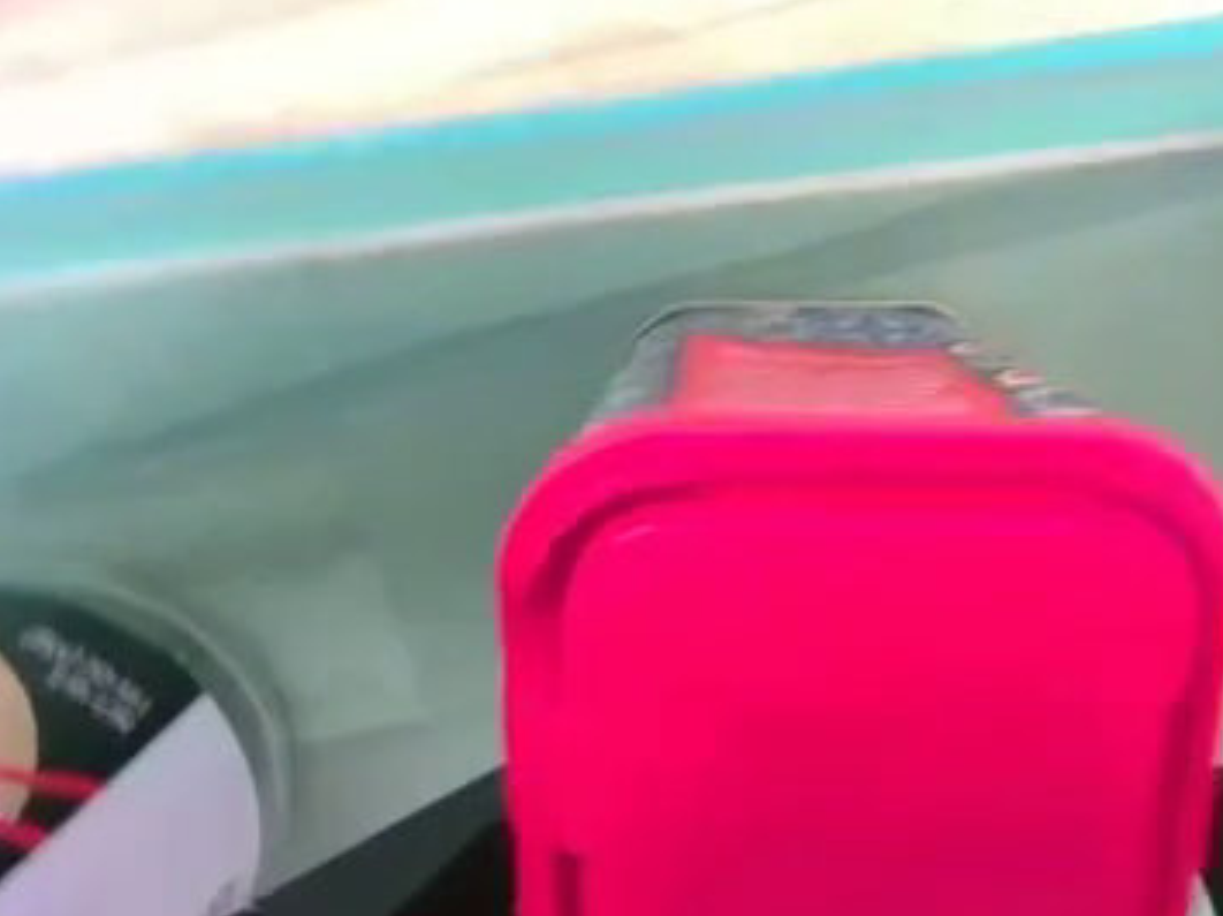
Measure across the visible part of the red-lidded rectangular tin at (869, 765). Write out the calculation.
Real span ≈ 4.7 cm
Endpoints: (509, 765), (1214, 765)
Span in the image = 1214 - 509 = 705 px
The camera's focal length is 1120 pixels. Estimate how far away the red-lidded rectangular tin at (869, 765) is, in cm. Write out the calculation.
Distance from the camera = focal length · real span / span in the image = 1120 · 4.7 / 705 = 7.5 cm
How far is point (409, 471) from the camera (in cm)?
14.7
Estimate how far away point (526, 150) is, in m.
0.133
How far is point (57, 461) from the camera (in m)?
0.144
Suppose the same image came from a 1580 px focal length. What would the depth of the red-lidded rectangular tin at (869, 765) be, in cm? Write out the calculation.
Distance from the camera = focal length · real span / span in the image = 1580 · 4.7 / 705 = 10.5 cm
